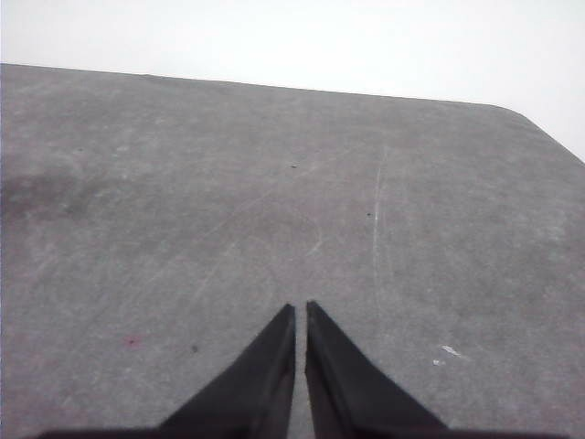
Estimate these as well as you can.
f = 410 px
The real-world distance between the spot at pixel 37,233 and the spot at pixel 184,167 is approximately 15.0 centimeters.
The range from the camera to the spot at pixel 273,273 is 30.3 centimeters.
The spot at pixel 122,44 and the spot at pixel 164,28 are 7.4 centimeters apart.
